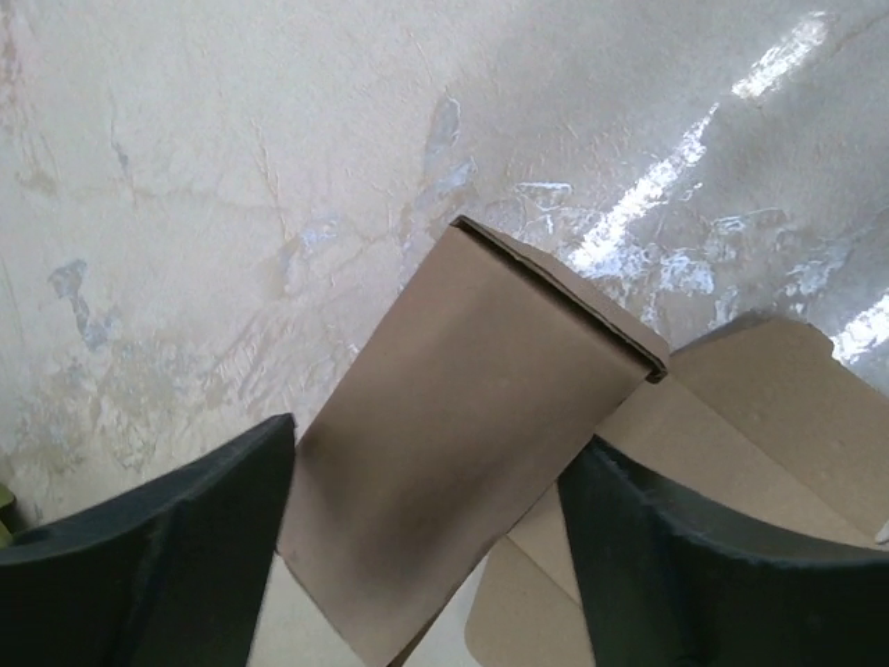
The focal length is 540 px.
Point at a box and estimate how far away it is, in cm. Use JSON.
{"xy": [497, 360], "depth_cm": 12.5}
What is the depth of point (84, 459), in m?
0.325
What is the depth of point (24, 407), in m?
0.339
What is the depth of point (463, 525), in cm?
13.0
